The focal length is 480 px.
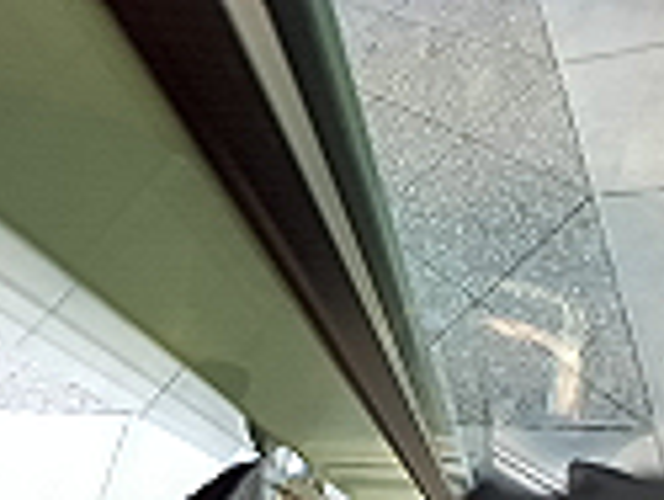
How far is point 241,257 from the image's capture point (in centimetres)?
17.2

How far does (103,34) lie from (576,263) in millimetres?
1168

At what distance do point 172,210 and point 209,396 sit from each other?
0.405 ft

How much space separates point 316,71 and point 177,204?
6.6 cm

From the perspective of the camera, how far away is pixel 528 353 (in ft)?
3.438

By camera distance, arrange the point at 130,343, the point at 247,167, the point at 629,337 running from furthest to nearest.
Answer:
1. the point at 629,337
2. the point at 130,343
3. the point at 247,167

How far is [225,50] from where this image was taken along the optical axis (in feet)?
0.390

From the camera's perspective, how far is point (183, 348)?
19.3cm

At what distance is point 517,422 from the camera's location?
1.018 metres

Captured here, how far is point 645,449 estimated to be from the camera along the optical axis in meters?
0.900

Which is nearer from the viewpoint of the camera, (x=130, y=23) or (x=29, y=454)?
(x=130, y=23)

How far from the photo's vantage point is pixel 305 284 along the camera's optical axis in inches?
7.84

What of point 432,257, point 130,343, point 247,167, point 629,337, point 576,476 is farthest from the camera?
point 432,257

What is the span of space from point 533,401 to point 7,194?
42.90 inches

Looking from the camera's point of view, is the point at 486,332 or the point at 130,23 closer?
the point at 130,23

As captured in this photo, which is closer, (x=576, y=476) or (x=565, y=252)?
(x=576, y=476)

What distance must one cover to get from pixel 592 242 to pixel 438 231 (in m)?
0.361

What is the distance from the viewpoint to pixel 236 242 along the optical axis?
166 millimetres

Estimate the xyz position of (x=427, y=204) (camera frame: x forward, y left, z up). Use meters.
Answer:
(1.226, -0.246, 0.116)

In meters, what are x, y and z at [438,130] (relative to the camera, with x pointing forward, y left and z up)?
(1.300, -0.289, 0.326)

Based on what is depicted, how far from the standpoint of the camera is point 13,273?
0.481ft

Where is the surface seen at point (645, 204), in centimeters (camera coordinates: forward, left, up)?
(113.0, -75.5, 10.9)

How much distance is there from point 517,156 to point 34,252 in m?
1.304
